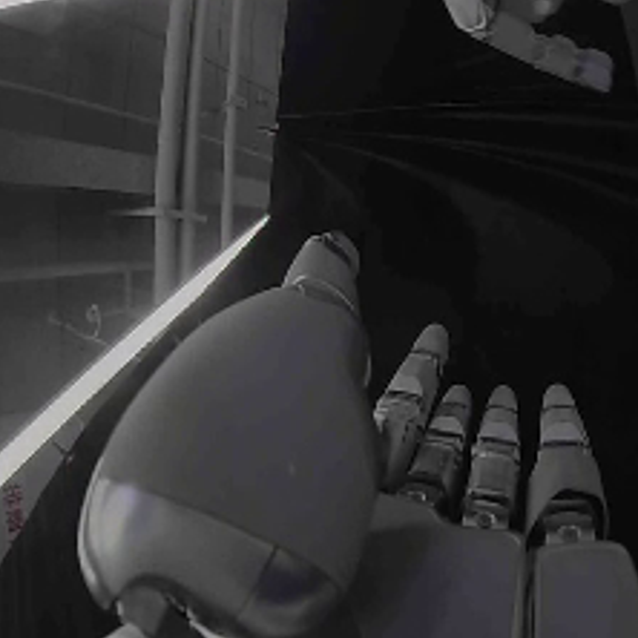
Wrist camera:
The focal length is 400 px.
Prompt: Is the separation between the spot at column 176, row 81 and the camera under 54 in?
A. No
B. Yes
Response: A

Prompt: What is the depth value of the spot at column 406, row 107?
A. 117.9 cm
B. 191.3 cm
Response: A

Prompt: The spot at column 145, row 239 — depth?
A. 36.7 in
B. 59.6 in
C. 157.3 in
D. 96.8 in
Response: D

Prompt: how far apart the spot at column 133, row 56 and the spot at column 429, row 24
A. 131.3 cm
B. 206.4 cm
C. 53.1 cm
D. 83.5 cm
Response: B

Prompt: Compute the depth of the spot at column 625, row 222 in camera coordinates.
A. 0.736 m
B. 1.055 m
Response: A

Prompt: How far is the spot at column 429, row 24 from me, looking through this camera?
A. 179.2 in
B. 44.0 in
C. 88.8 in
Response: B

